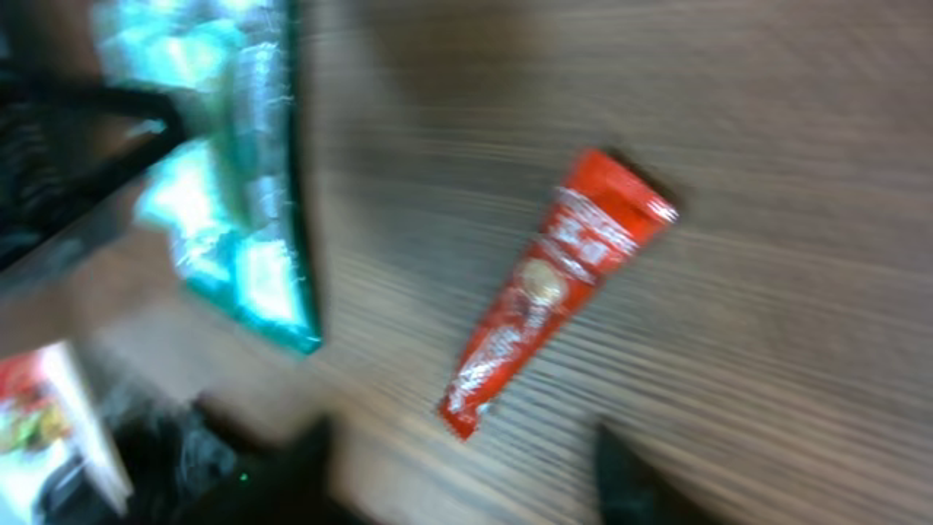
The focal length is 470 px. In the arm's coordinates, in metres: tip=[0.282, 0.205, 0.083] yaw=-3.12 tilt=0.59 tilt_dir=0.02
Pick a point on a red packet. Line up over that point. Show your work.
Red packet: pixel (607, 216)
Where the gripper would land: (611, 271)
Offset right in the image ≈ -0.004 m
Offset up in the image ≈ 0.020 m
Image right, in the arm's axes = (cos(yaw), sin(yaw)) = (cos(-3.12), sin(-3.12)) = (-1.000, -0.022)
Image up, in the arm's axes = (-sin(yaw), cos(yaw)) = (0.022, -1.000)
Move = offset right × image right + offset up × image up = -0.004 × (-1.000, -0.022) + 0.020 × (0.022, -1.000) = (0.004, -0.020) m
New position = tip + move = (0.282, 0.205) + (0.004, -0.020) = (0.286, 0.185) m
Distance to move = √(0.004² + (-0.020)²) = 0.02040 m
Lined up before moving (within 0.02 m)? 0.02040 ≥ 0.02, so no
